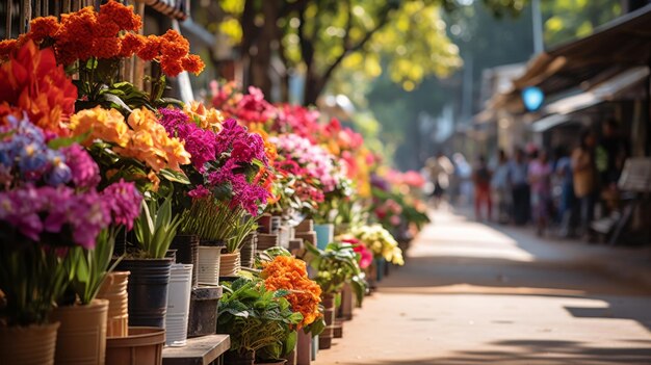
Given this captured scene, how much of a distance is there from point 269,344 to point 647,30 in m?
15.6

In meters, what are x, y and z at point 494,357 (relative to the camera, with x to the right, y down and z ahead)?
(1.15, 1.19, 14.21)

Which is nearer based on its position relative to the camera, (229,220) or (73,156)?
(73,156)

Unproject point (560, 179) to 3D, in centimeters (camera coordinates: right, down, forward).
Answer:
(483, -6, 4311)

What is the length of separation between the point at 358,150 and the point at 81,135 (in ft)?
63.9

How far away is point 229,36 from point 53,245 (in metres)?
38.4

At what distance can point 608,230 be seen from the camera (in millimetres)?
36878

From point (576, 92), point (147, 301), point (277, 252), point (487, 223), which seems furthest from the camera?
point (576, 92)

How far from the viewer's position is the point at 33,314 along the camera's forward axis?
283 inches

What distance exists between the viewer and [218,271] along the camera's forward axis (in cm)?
1090

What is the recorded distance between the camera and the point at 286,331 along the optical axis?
11.4m

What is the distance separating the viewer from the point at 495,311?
19.4 metres

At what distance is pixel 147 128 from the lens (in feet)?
28.2

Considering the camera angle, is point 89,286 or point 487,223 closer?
point 89,286

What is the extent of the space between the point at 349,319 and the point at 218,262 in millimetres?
7019

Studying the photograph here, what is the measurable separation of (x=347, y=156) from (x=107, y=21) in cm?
1354

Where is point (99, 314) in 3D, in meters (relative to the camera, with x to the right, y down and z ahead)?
(-0.83, 0.48, 7.66)

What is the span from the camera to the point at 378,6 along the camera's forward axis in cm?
5157

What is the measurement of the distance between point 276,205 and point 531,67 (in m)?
16.4

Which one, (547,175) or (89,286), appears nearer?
(89,286)

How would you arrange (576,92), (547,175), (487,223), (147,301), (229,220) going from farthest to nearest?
1. (576,92)
2. (487,223)
3. (547,175)
4. (229,220)
5. (147,301)

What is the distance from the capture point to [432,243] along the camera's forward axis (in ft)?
133

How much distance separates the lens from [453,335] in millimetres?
16250
